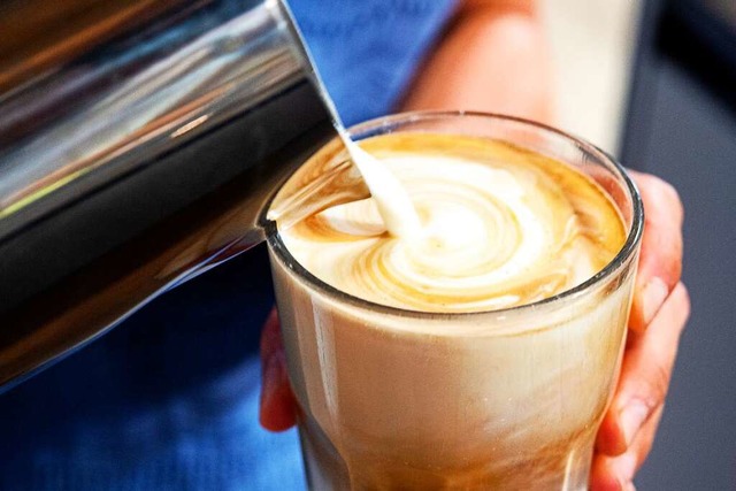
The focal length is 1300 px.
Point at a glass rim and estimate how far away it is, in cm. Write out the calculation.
Location: (506, 311)
Opposite edges: (271, 248), (641, 207)
Size in pixels = sqrt((641 - 271)**2 + (248 - 207)**2) = 372 px
True size ~ 8.2 cm
Depth = focal length * true size / size in pixels = 1300 * 8.2 / 372 = 28.7 cm
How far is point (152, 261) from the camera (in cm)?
26.8
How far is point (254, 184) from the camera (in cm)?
27.1
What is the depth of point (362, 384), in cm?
28.8
